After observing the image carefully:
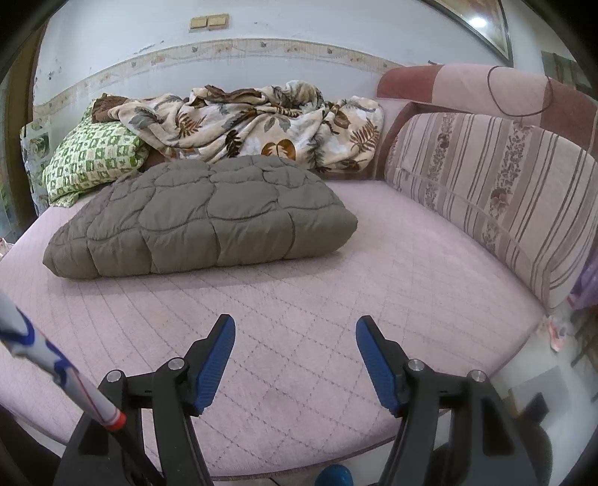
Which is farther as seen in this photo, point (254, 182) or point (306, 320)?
point (254, 182)

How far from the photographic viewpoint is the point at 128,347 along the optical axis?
0.629 ft

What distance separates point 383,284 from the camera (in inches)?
12.18

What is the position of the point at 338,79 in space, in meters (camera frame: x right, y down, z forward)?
(0.198, -0.821, 0.808)

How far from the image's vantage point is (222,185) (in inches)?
12.73

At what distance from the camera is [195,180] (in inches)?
12.92

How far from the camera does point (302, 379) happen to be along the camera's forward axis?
19.4 cm

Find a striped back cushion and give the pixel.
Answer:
(505, 194)

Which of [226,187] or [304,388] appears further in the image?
[226,187]

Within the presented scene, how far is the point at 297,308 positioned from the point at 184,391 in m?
0.211

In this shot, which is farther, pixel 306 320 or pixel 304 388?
pixel 306 320

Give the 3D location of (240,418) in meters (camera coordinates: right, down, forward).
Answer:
(-0.047, 0.138, 0.158)

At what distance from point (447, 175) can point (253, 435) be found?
0.700m

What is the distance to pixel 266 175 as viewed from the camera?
1.263ft

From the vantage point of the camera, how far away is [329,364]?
20.8cm

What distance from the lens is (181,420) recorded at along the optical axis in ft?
0.157

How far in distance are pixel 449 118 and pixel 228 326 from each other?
77.4 centimetres

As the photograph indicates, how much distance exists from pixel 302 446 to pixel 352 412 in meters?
0.055

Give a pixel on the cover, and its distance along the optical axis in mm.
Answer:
[374, 262], 355 mm
